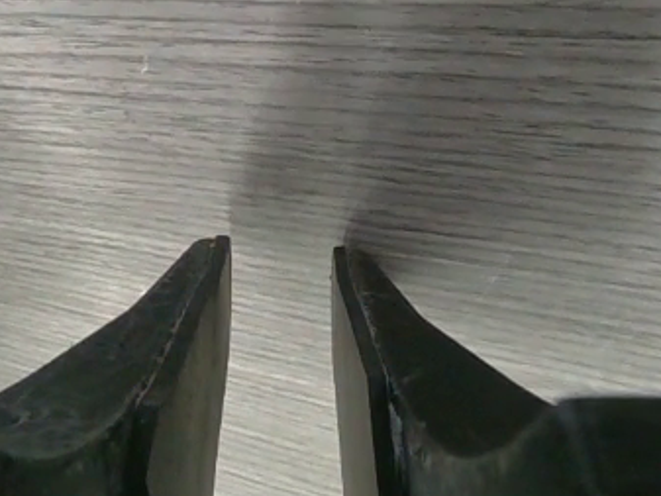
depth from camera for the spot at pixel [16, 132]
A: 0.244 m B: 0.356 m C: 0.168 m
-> C
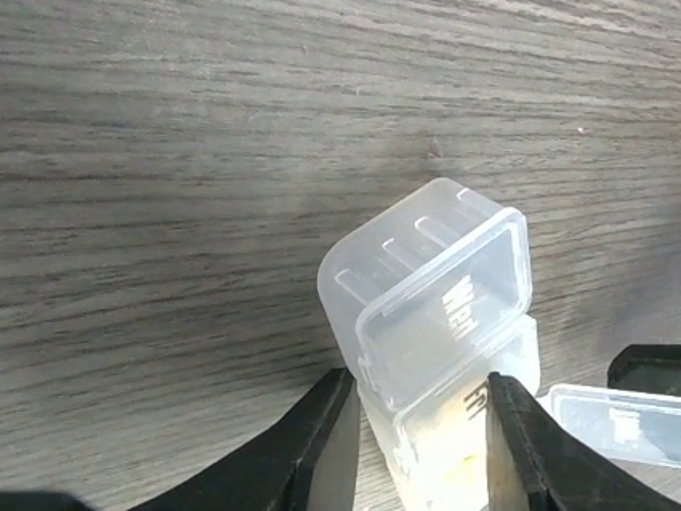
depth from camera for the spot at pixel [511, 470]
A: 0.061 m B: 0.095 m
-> B
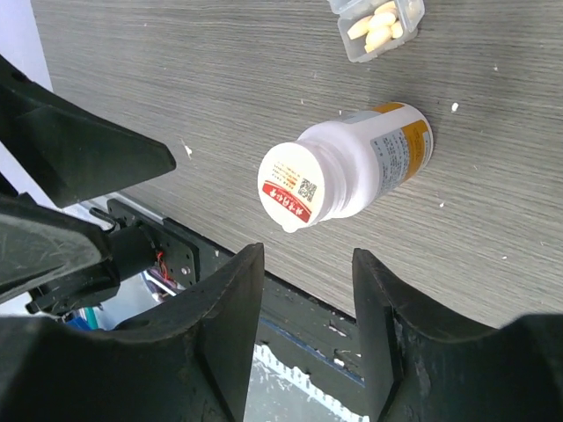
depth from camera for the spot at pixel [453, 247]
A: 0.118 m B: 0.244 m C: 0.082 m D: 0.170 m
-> B
